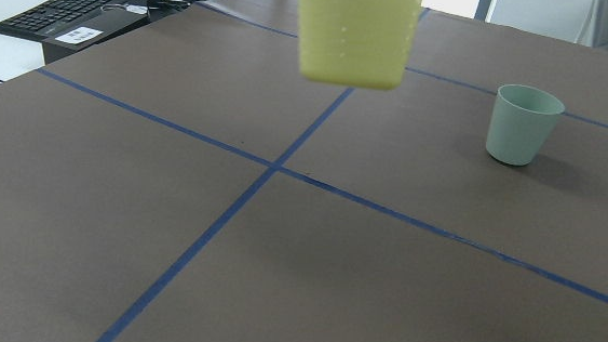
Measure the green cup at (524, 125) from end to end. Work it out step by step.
Actual size ≈ 10.1 cm
Edge pixels: (515, 164), (534, 87)
Apparent size = sqrt((534 - 515)^2 + (164 - 87)^2) = 79 px
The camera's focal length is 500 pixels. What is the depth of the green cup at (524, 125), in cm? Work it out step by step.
Distance = focal length * actual size / apparent size = 500 * 10.1 / 79 = 63.9 cm
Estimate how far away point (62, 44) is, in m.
0.86
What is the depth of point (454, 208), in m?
0.56
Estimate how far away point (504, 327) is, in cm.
42.8
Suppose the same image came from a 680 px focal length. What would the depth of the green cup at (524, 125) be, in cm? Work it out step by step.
Distance = focal length * actual size / apparent size = 680 * 10.1 / 79 = 86.9 cm
